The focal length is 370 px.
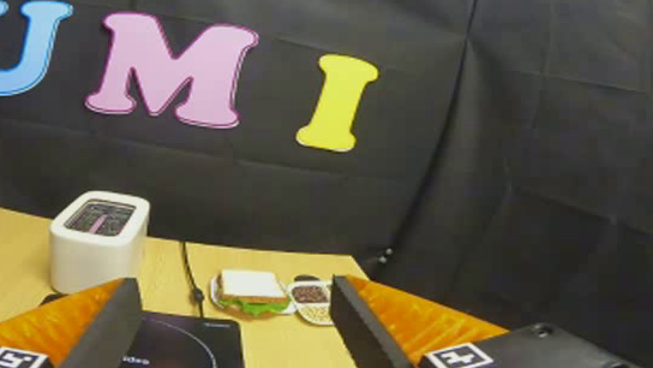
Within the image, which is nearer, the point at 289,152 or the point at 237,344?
the point at 237,344

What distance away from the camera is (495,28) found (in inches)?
33.98

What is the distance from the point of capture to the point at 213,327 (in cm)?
45.9

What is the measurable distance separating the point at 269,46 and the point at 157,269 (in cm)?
59.7

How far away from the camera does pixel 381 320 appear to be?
0.113 meters

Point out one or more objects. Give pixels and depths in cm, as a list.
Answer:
- sandwich plate (251, 290): 55.3 cm

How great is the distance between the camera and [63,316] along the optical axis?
89 millimetres

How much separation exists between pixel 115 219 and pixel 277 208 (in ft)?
1.546

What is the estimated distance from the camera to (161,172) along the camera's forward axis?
2.604 feet

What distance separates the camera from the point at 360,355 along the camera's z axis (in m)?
0.112

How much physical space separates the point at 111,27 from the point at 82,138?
31.2cm

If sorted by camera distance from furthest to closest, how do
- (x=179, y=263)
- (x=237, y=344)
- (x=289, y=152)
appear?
(x=289, y=152), (x=179, y=263), (x=237, y=344)

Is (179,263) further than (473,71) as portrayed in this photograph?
No

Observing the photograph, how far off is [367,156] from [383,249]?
0.336m

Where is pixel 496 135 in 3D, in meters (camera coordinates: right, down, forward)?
(0.472, -0.132, 0.886)

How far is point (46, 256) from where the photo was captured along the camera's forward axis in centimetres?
51.5

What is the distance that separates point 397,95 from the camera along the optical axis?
91.2cm

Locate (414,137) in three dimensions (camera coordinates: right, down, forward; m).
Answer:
(0.248, -0.137, 0.972)
